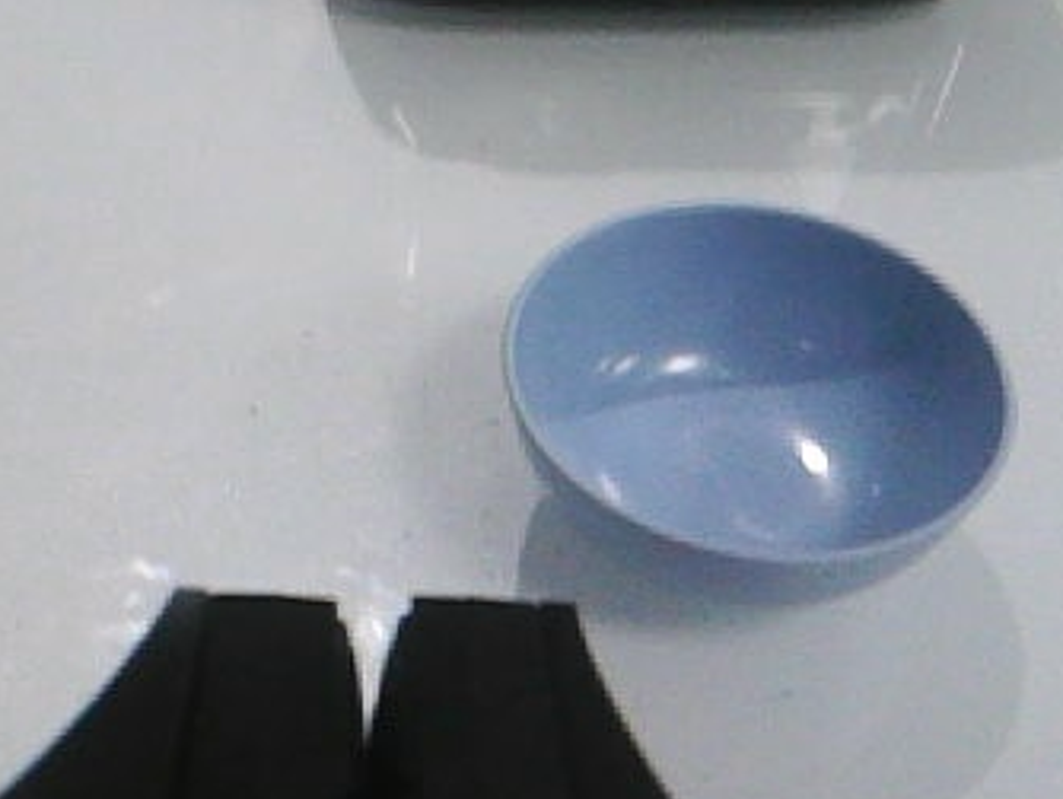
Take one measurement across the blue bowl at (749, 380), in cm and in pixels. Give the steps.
Actual size ≈ 13.2 cm
Opposite edges: (519, 293), (991, 476)
Size in the image = √((991 - 519)² + (476 - 293)²) = 506 px
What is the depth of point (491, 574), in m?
0.443
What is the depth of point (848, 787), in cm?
39.7
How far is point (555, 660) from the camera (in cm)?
10.7
